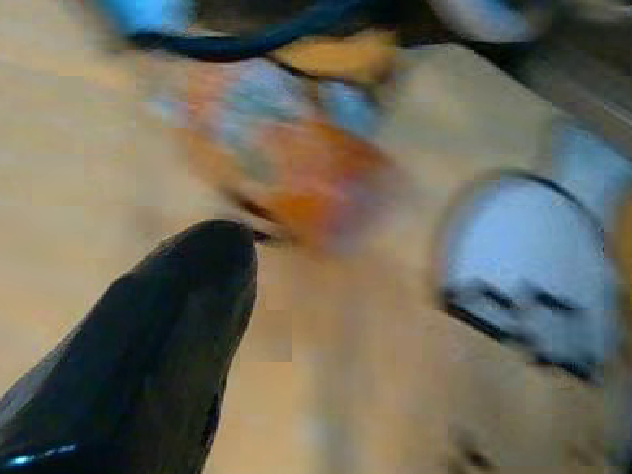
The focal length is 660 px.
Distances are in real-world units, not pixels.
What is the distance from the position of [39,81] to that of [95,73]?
0.026m

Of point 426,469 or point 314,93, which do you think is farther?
point 314,93

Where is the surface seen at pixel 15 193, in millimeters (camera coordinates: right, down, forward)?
(-129, -19, 305)

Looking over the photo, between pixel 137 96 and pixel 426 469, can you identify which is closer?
pixel 426 469

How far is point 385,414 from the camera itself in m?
0.257

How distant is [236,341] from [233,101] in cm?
20.6

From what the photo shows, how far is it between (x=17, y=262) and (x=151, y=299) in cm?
23.7

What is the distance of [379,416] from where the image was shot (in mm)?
257

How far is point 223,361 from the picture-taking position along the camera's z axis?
95 mm

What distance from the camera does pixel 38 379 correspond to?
68mm

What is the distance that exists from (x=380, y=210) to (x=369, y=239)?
0.60 inches

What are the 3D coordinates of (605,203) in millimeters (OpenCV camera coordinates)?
(140, -16, 310)

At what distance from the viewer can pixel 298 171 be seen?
280 millimetres

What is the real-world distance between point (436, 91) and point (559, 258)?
0.106m

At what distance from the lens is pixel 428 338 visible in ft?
0.888

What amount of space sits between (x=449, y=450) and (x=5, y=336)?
0.175 meters

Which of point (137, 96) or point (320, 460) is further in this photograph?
point (137, 96)

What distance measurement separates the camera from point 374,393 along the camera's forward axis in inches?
10.26

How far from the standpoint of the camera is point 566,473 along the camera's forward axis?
27.9cm

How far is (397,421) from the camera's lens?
0.257m

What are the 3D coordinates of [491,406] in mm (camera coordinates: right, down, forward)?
(70, 68, 265)
